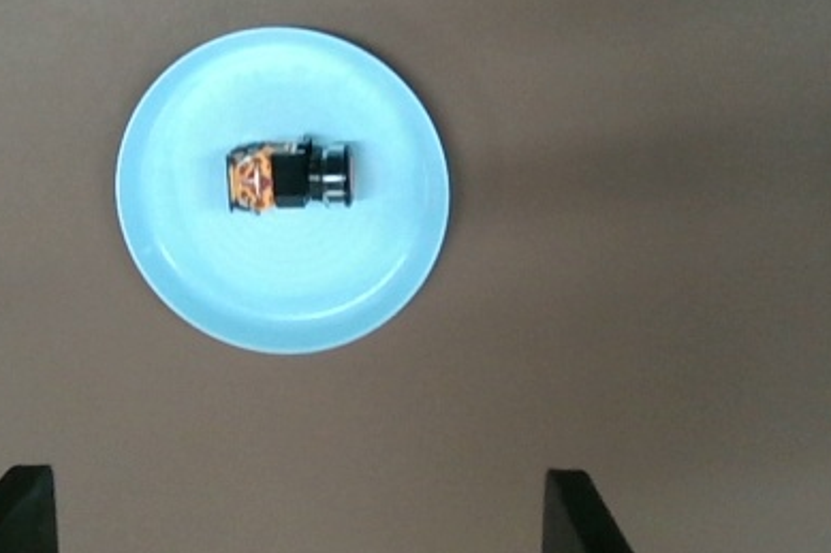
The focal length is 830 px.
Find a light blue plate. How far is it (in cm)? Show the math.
Pixel: (306, 278)
Endpoints: (116, 191), (447, 191)
Size in pixels = 447 - 116 = 331 px
True size ≈ 18.6 cm
Distance = focal length · true size / size in pixels = 830 · 18.6 / 331 = 46.6 cm
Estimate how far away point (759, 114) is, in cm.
45.4
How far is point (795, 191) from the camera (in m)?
0.464
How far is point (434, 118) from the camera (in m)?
0.465
